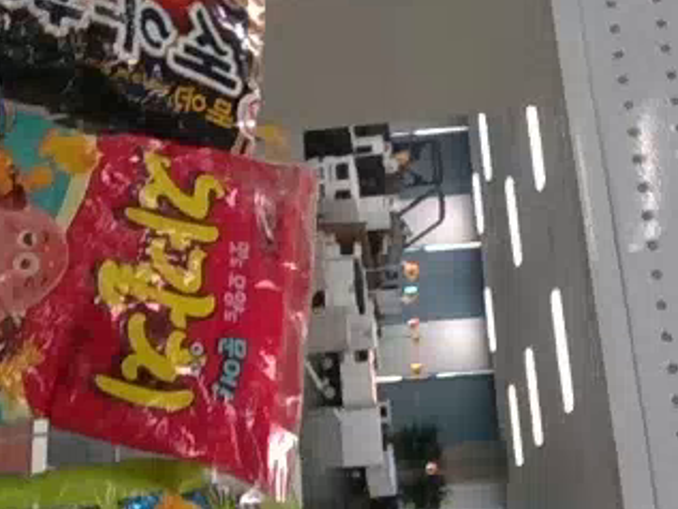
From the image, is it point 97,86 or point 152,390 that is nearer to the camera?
point 152,390

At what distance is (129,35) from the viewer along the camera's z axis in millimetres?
450

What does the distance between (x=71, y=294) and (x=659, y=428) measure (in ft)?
0.915

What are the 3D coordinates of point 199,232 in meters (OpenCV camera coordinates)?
(-0.066, -0.010, 0.403)

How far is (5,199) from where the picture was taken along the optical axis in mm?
374

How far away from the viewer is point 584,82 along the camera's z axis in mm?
464

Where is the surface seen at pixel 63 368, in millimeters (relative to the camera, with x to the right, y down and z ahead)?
(-120, 50, 364)

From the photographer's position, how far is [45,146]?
0.392 metres

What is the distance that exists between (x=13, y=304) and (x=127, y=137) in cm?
10.3

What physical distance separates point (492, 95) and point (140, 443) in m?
2.189

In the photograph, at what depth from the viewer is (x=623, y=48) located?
469 mm

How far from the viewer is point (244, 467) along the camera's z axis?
384 millimetres

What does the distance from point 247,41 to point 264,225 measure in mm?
127

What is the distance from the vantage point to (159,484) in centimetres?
37.2

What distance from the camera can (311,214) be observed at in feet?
1.503

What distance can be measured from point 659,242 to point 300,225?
0.603ft

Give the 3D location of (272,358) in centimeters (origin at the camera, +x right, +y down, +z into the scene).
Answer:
(-3.2, 5.0, 40.3)

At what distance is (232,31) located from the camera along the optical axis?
489 mm

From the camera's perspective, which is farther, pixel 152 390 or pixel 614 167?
pixel 614 167

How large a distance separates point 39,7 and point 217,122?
10.5 cm
